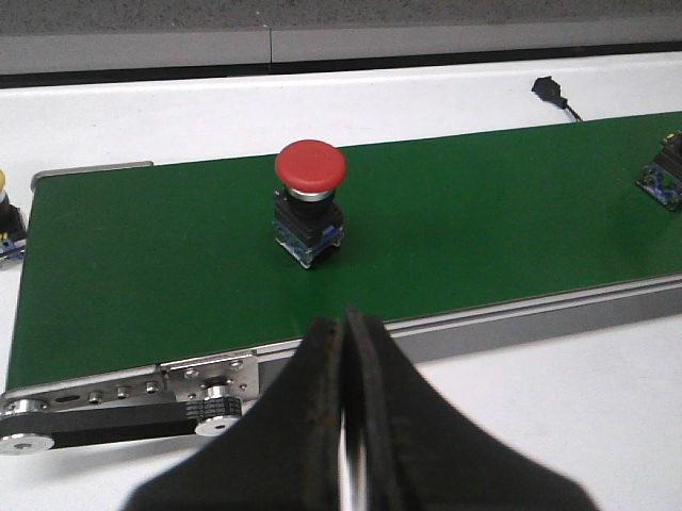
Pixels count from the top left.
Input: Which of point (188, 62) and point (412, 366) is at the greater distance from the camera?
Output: point (188, 62)
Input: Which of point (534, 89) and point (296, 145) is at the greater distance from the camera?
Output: point (534, 89)
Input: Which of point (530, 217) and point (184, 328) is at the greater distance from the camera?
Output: point (530, 217)
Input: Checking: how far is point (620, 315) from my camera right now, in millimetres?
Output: 381 millimetres
